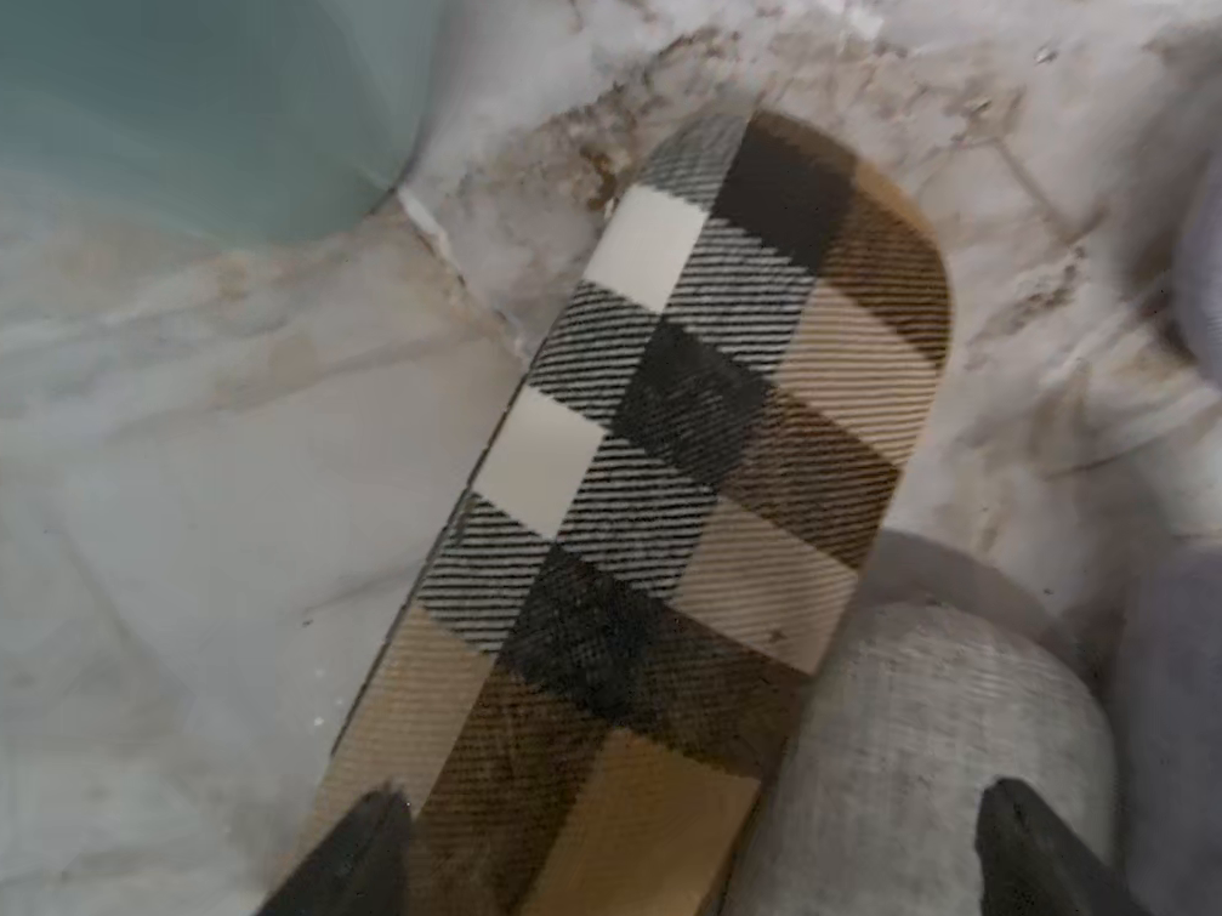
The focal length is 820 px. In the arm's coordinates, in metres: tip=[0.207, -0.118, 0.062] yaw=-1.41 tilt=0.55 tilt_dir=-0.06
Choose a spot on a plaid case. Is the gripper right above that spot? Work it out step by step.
Plaid case: at (577, 709)
Where the gripper would land: (670, 757)
Gap right in the image ~ -0.013 m
Gap up in the image ~ 0.007 m
Image right, in the arm's axes = (cos(yaw), sin(yaw)) = (cos(-1.41), sin(-1.41)) = (0.160, -0.987)
Image up, in the arm's axes = (-sin(yaw), cos(yaw)) = (0.987, 0.160)
Move = gap right * image right + gap up * image up = -0.013 * (0.160, -0.987) + 0.007 * (0.987, 0.160) = (0.005, 0.014) m
New position = tip + move = (0.207, -0.118) + (0.005, 0.014) = (0.212, -0.104) m
Distance to move = sqrt(0.005**2 + 0.014**2) = 0.015 m
Lined up (within 0.02 m)? 0.015 < 0.02, so yes
